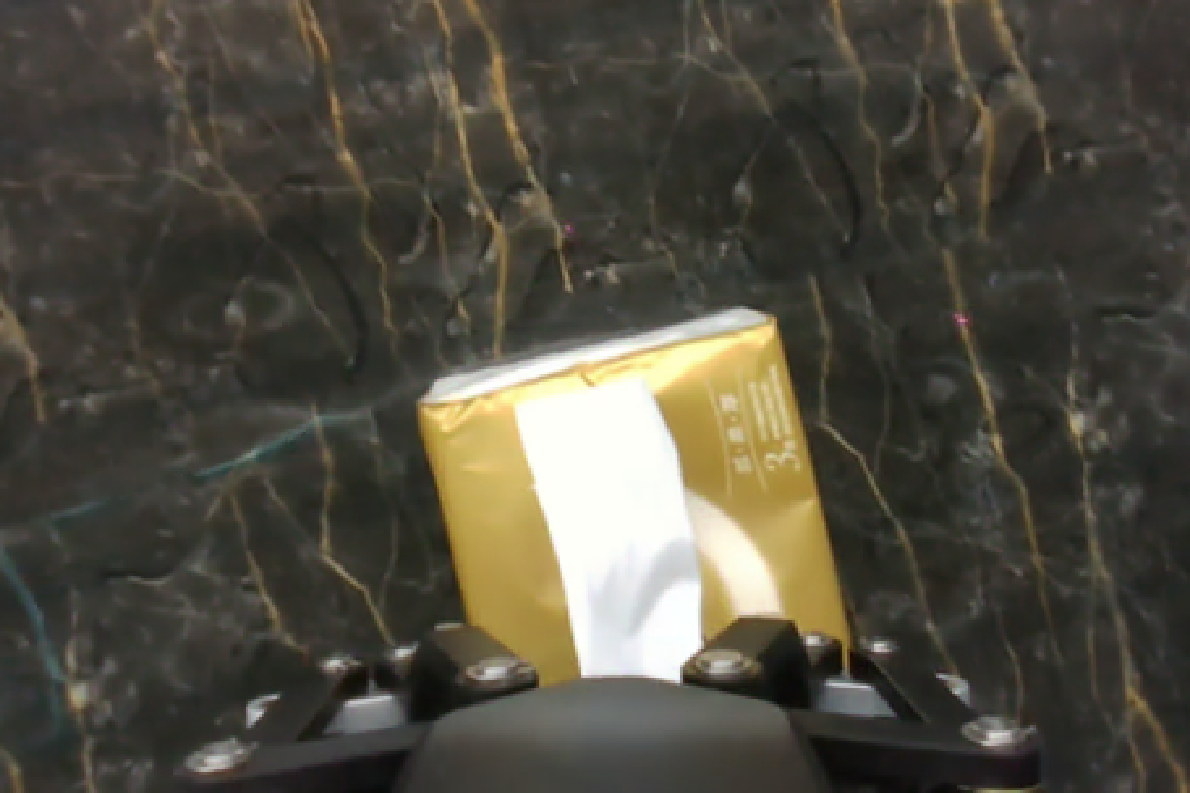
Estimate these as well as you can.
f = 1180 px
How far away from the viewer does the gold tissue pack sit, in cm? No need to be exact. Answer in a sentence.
That's 29 cm.

